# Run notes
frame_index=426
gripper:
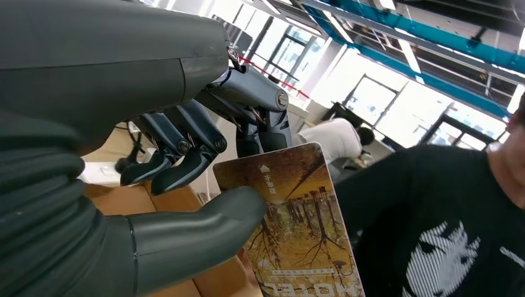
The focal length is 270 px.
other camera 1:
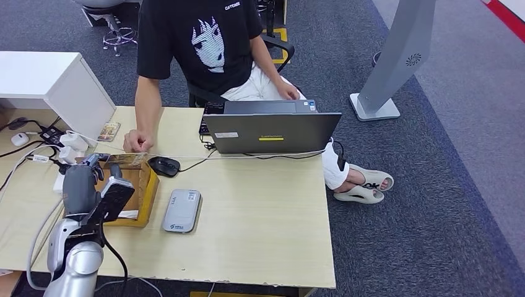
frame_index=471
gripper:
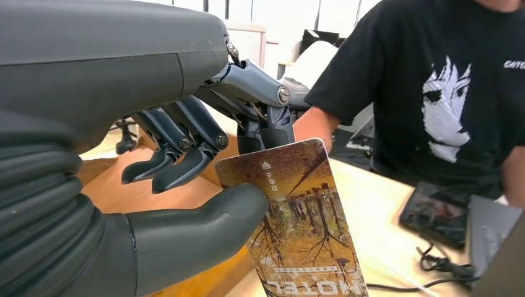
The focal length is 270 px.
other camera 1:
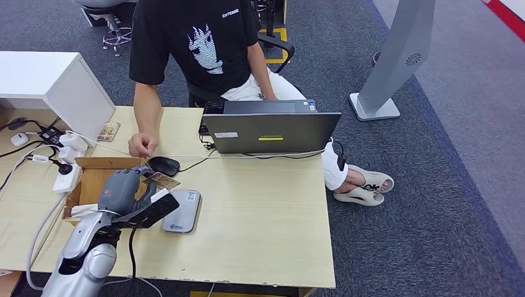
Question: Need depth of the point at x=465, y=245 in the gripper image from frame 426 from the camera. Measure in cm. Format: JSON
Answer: {"result_cm": 45.1}

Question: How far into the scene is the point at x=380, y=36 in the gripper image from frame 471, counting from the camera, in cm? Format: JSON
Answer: {"result_cm": 46.9}

